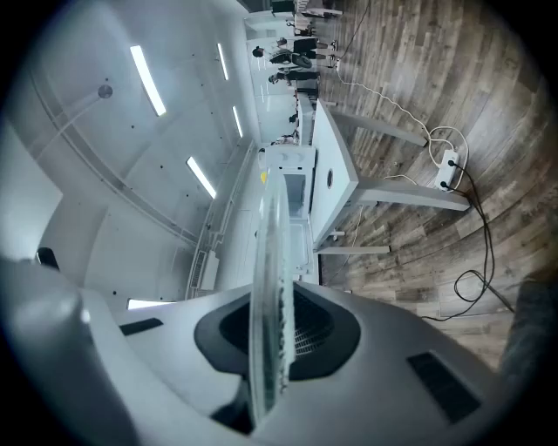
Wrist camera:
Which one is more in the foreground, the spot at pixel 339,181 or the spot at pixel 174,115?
The spot at pixel 339,181
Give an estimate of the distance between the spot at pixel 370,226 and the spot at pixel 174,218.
Around 3.66 m
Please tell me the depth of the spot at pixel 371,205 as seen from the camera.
Around 1.15 m
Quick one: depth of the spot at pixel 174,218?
Around 2.58 m
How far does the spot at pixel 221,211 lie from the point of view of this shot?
Around 3.75 m
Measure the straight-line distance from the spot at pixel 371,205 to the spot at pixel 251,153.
Around 5.27 m
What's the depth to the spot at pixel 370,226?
Around 1.21 m
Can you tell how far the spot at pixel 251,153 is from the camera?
Around 5.17 m
